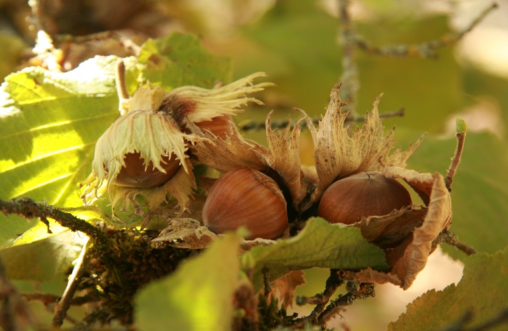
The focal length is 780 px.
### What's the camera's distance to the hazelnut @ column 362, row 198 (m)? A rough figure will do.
about 0.14 metres

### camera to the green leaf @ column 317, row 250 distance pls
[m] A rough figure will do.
about 0.13 metres

